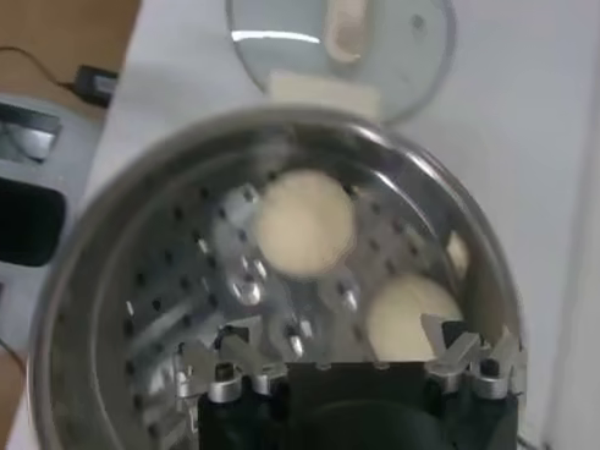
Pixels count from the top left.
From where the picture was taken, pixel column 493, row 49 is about 51.4 centimeters away.
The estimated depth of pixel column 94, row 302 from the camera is 28.9 centimeters.
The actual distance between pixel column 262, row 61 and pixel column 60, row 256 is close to 33.8 centimeters.
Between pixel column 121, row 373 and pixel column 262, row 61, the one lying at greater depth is pixel column 262, row 61.
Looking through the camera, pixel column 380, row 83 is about 49.1 centimeters away.
